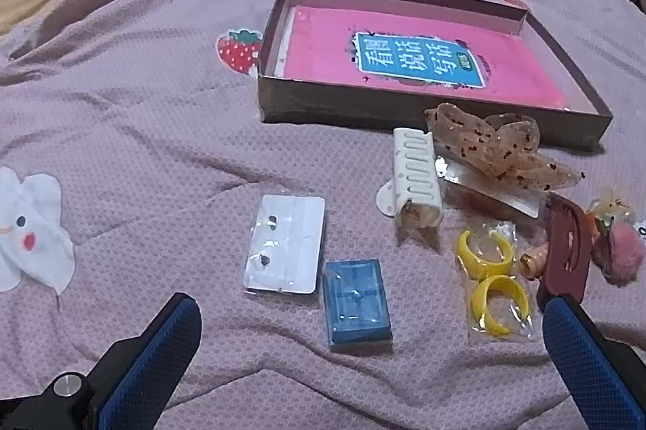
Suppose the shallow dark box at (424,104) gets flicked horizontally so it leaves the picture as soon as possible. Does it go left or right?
right
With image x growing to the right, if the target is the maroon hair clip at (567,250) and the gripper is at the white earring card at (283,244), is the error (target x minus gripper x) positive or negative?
positive
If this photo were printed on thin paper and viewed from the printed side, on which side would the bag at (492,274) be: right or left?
right
